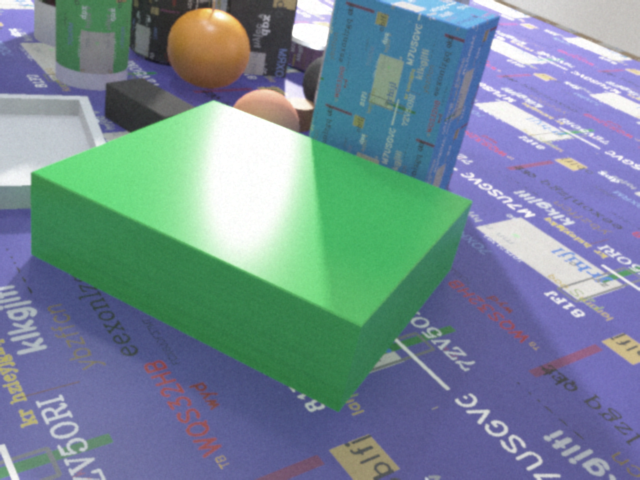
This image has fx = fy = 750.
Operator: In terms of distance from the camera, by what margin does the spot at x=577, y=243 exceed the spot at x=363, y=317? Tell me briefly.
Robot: Just about 0.237 m.
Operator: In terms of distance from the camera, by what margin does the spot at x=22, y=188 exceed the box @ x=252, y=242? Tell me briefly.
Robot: Just about 0.083 m.
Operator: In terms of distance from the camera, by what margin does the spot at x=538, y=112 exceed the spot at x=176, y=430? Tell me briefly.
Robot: Just about 0.518 m.
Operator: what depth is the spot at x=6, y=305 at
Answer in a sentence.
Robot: It's roughly 0.397 m from the lens.
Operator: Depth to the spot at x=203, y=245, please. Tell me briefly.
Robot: About 0.380 m.
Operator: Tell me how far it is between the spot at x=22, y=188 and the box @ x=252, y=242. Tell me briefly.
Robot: Estimated: 0.178 m.
